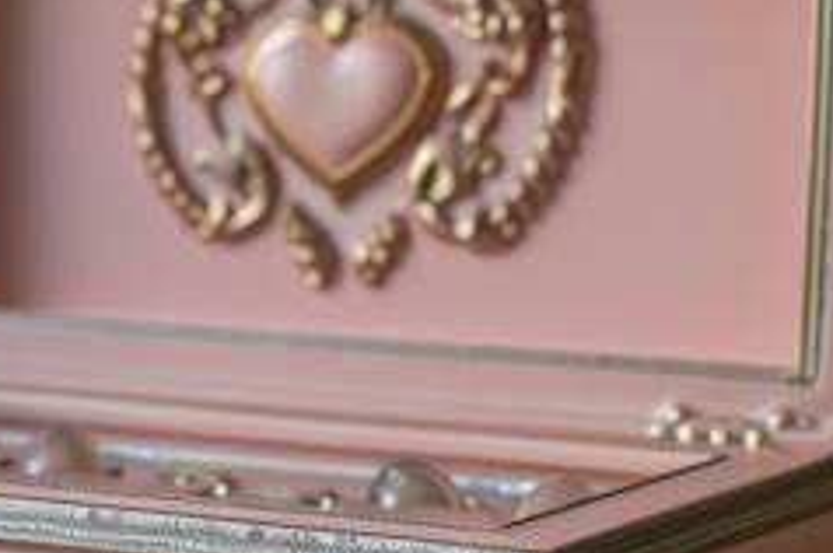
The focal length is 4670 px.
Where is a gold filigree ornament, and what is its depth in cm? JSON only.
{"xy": [362, 75], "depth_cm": 71.1}
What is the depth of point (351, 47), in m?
0.713
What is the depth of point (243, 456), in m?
0.705
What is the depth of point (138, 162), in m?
0.746
